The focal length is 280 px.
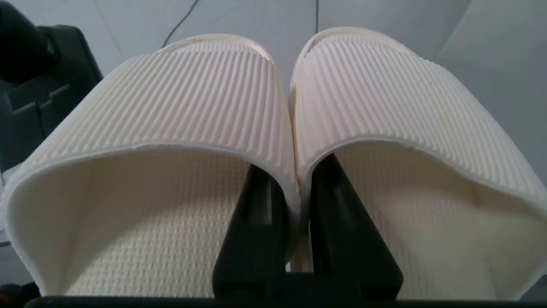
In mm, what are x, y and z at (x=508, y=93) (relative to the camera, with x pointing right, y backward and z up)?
(250, -290, 62)

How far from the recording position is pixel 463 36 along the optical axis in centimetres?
30.2

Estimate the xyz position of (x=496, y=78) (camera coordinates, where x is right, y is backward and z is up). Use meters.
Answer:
(0.239, -0.292, 0.079)

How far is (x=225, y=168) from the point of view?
126 millimetres

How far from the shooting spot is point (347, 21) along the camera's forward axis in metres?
0.481

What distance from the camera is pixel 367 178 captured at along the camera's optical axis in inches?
5.04

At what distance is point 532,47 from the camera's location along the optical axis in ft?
0.822

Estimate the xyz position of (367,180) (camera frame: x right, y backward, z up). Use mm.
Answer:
(44, -127, -13)

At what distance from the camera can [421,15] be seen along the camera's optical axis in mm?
340

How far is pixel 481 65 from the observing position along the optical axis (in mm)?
299

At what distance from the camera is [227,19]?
911mm

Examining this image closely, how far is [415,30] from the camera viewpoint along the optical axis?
1.179 ft
